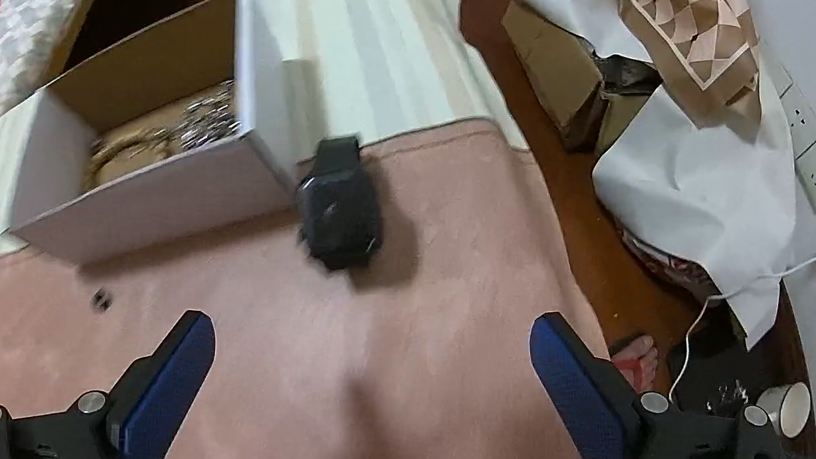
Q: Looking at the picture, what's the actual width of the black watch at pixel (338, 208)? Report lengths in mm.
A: 34 mm
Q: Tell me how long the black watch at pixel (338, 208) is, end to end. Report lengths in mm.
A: 62 mm
